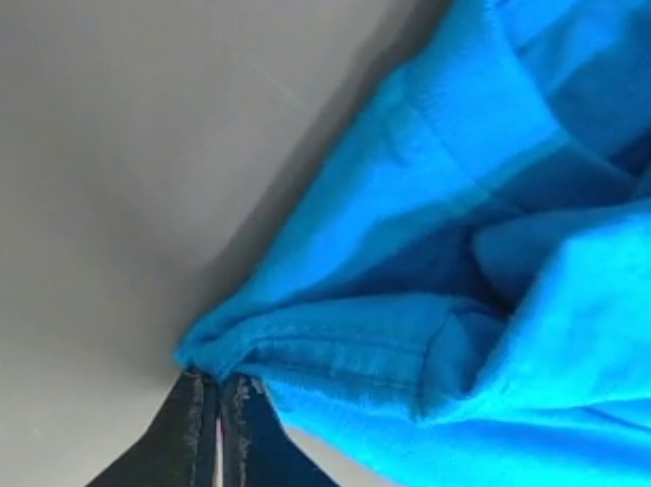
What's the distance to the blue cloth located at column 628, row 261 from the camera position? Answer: 14.8cm
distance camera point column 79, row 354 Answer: 13.9cm
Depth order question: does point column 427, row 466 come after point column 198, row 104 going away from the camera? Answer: yes
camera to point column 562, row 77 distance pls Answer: 14.3cm
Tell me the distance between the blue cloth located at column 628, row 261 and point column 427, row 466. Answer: 5.4cm
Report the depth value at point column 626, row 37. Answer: 14.4cm
